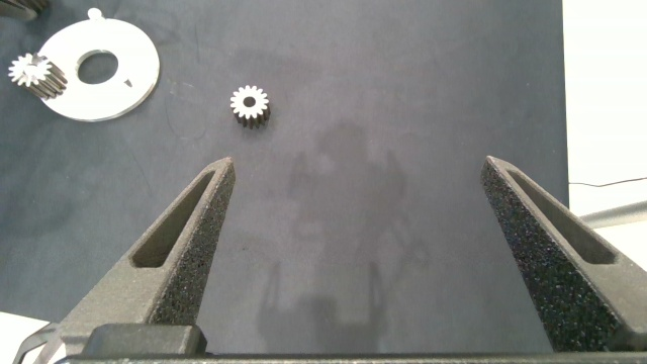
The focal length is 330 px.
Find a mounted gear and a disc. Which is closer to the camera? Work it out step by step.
Mounted gear: pixel (32, 74), depth ≈ 35.1 cm
Disc: pixel (136, 75), depth ≈ 39.0 cm
Comparison: 35.1 < 39.0
Closer to the camera: mounted gear
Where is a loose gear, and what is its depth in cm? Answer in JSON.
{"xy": [249, 103], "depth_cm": 37.9}
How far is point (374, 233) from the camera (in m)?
0.364
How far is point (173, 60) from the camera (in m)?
0.407
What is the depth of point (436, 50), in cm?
43.7
